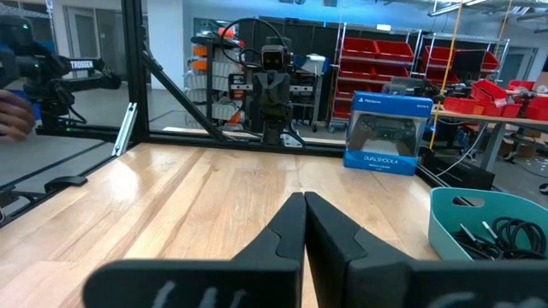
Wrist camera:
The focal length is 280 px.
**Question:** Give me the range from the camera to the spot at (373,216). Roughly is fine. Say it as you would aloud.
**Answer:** forty-seven centimetres

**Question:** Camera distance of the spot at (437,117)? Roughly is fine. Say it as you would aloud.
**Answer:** two hundred thirty-four centimetres

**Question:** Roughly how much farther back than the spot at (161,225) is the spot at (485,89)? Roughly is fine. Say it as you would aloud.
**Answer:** one hundred ninety centimetres

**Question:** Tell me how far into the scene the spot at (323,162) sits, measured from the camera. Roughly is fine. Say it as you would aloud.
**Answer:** seventy-one centimetres

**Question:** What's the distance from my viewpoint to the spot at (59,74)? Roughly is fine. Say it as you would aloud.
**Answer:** seventy centimetres

